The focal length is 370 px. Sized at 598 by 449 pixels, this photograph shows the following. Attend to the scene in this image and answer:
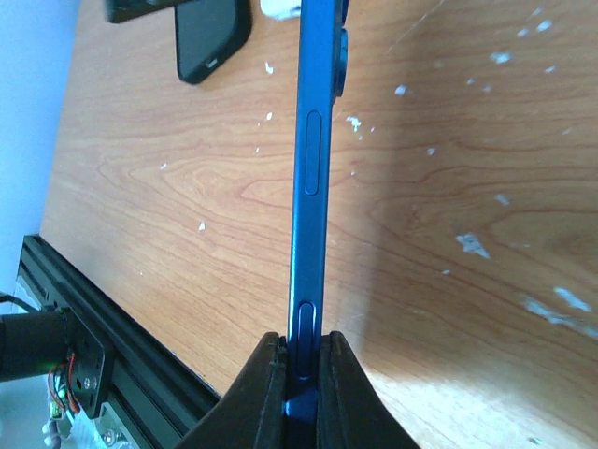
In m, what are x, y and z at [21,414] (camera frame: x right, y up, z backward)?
(-0.380, -0.263, -0.496)

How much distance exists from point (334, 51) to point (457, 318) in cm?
10.7

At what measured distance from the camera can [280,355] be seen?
81 millimetres

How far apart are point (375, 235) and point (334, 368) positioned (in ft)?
0.319

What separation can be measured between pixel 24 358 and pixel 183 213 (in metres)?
0.220

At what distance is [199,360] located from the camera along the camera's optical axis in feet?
0.799

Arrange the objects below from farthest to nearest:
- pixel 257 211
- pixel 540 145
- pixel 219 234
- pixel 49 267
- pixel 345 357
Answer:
1. pixel 49 267
2. pixel 219 234
3. pixel 257 211
4. pixel 540 145
5. pixel 345 357

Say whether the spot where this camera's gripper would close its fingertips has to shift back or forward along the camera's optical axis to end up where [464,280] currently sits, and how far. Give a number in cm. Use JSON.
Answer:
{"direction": "forward", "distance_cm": 4.2}

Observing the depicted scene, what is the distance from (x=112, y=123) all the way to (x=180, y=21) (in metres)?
0.160

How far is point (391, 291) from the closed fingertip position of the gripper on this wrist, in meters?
0.072

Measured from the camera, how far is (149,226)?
1.020 ft

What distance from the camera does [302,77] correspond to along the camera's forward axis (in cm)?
7.7

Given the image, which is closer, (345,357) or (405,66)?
(345,357)

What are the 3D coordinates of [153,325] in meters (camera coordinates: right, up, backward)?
(-0.115, -0.081, -0.288)

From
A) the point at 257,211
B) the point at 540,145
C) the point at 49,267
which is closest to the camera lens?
the point at 540,145

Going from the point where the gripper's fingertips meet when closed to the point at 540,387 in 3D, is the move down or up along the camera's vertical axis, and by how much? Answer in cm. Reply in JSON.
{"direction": "down", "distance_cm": 2.1}

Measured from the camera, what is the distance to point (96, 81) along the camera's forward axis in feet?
1.443

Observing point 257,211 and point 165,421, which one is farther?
point 165,421

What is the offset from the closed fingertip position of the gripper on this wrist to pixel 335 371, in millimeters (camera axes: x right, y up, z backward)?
(6, 3, 23)

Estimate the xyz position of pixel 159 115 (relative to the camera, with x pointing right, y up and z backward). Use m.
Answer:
(-0.122, 0.094, -0.319)

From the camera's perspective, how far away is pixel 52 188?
0.524 m

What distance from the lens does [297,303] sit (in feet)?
0.259

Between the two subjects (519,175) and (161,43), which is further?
(161,43)

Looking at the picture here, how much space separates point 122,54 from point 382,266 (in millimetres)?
383

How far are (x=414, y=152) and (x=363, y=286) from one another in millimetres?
63

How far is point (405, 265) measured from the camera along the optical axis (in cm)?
15.4

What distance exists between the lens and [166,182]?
298 millimetres
